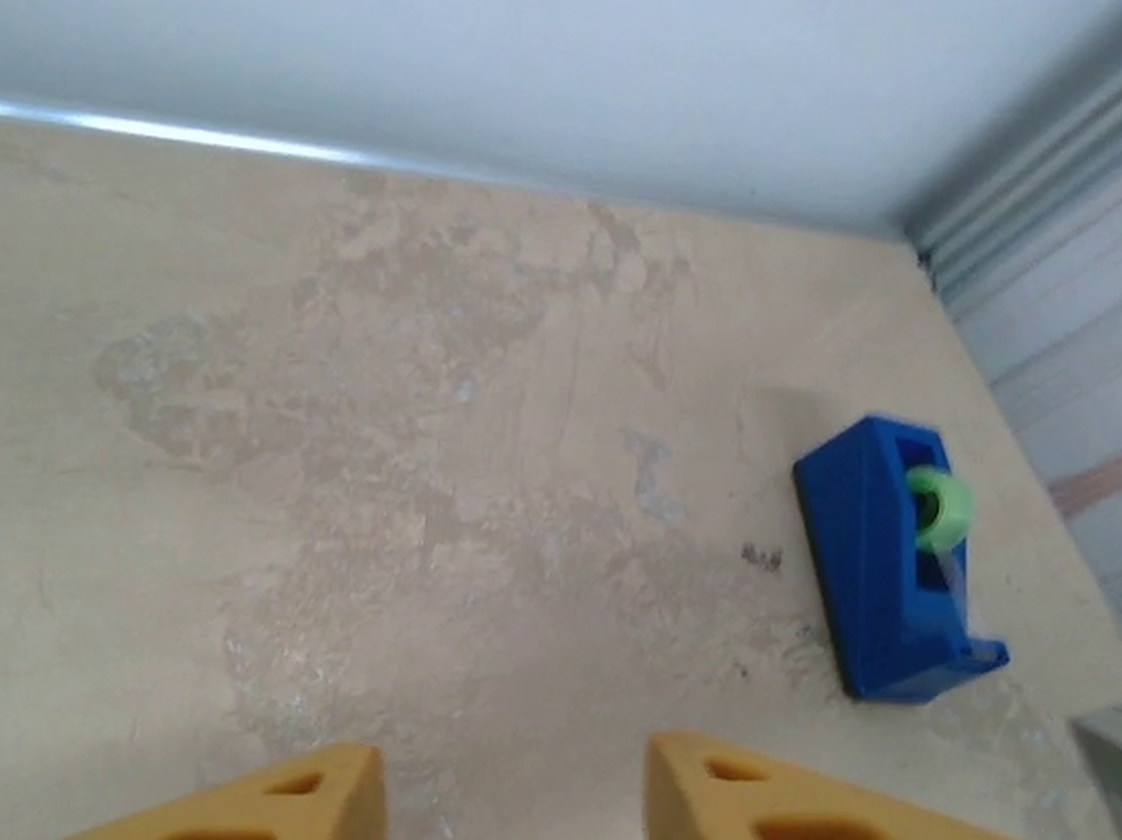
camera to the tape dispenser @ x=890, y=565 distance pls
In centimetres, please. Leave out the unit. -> 43.2
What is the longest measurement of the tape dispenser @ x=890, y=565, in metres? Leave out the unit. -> 0.159
